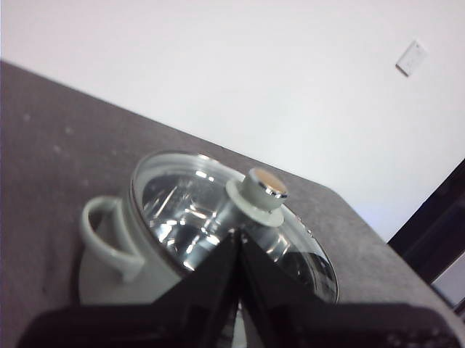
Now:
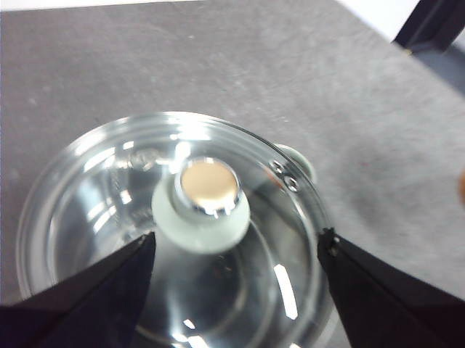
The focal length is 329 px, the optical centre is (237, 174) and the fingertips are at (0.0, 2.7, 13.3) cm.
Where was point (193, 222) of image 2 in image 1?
[252, 202]
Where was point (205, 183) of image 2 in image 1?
[268, 179]
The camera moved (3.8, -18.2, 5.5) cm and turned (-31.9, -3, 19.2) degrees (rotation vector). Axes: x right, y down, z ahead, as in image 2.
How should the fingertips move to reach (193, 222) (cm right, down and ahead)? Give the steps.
In image 1: (252, 202)
Lens distortion: small
Without the rotation = (252, 202) rotated by (31.9, 3, -19.2) degrees = (248, -1)
Parallax in y = -1 - 222 = -223 px
Pixels from centre = -1 - 174 = -175 px
Depth = (focal length * move down - pixels from centre * move ahead) / parallax = (329 * (-18.2) - (-175) * 5.5) / (-223) = (-5987.8 - (-962.5)) / (-223) = -5025.3 / (-223) = 22.5 cm
Right of the camera = (x - centre x) * depth / focal length = (193 - 237) * 22.5 / 329 = -3.0 cm
Down from the camera = (y - centre y) * depth / focal length = (222 - 174) * 22.5 / 329 = 3.3 cm
From the fingertips = (right, down, depth) - fingertips = (-3.0, 3.3, 22.5) - (0.0, 2.7, 13.3) = (-3.0, 0.6, 9.2) cm
Between the fingers? no
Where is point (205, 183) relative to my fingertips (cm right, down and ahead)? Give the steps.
In image 1: (268, 179)
Lens distortion: small
Without the rotation = (268, 179) rotated by (31.9, 3, -19.2) degrees = (258, -38)
Parallax in y = -38 - 183 = -221 px
Pixels from centre = -38 - 174 = -212 px
Depth = (focal length * move down - pixels from centre * move ahead) / parallax = (329 * (-18.2) - (-212) * 5.5) / (-221) = (-5987.8 - (-1166)) / (-221) = -4821.8 / (-221) = 21.8 cm
Right of the camera = (x - centre x) * depth / focal length = (205 - 237) * 21.8 / 329 = -2.1 cm
Down from the camera = (y - centre y) * depth / focal length = (183 - 174) * 21.8 / 329 = 0.6 cm
From the fingertips = (right, down, depth) - fingertips = (-2.1, 0.6, 21.8) - (0.0, 2.7, 13.3) = (-2.1, -2.1, 8.5) cm
Between the fingers? no
